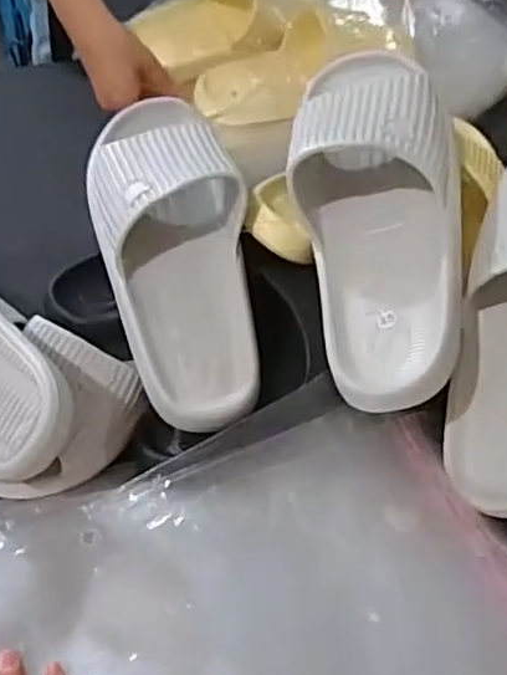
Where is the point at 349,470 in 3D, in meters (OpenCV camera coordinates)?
(0.069, 0.097, 0.498)

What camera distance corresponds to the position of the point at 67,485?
495mm

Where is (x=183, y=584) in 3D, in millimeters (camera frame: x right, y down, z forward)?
(-47, 166, 447)

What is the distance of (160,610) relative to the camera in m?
0.44

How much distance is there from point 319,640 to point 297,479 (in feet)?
0.38

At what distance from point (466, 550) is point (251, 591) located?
0.490 feet

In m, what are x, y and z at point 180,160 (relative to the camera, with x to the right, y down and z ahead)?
(-0.056, -0.128, 0.566)

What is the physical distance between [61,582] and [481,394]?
327mm

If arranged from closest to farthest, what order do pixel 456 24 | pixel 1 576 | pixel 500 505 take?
pixel 1 576 < pixel 500 505 < pixel 456 24

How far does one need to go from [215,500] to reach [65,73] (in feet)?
2.23

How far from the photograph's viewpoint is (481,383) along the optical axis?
0.53 meters

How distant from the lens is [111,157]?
58.4 centimetres

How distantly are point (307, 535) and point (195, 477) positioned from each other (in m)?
0.09

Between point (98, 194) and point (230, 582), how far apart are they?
1.045ft

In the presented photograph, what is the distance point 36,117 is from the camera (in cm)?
90.0

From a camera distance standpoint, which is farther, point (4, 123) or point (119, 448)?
point (4, 123)

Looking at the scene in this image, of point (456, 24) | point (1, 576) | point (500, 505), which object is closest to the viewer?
point (1, 576)

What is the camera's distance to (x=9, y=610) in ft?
1.38

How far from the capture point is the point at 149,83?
2.599ft

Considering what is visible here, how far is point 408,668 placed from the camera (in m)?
0.42

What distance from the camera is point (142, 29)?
83.8 cm

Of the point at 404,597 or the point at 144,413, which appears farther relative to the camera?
the point at 144,413

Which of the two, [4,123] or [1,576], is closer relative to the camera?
[1,576]
